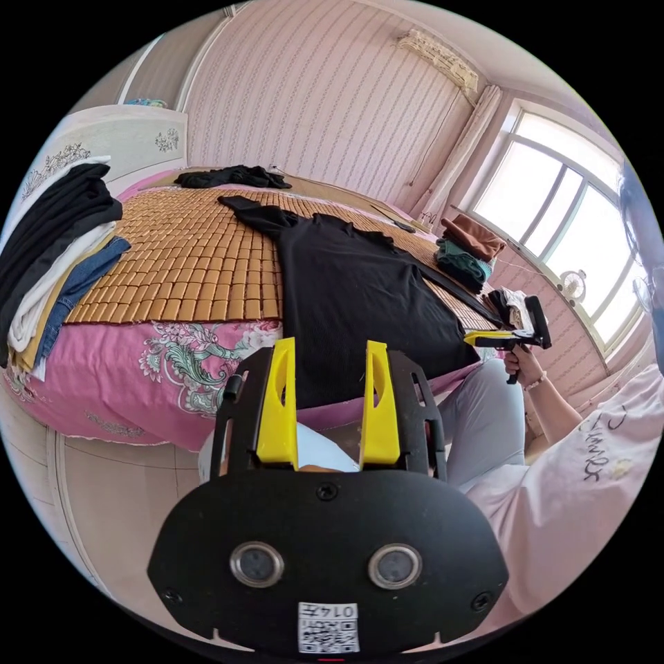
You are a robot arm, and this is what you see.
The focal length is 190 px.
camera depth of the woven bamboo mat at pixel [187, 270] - 27.1 centimetres.
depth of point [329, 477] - 4.9 centimetres.
